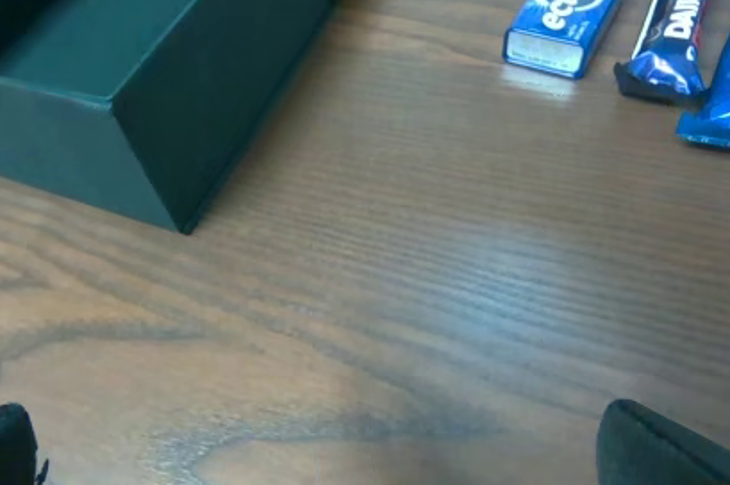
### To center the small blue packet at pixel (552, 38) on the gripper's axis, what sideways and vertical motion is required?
Right: 11.2 cm, up: 4.5 cm

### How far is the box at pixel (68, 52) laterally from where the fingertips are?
Left: 14.7 cm

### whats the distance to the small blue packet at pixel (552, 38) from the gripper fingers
About 24.3 cm

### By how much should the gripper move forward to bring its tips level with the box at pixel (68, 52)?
About 29.2 cm

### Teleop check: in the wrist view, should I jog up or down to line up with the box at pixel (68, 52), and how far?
Up: 2.9 cm

